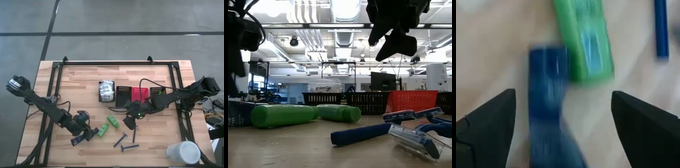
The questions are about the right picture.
- Is the dark blue tube at pixel (547, 81) at a distance of less than 60mm from the tips of the gripper fingers? (yes/no)
- yes
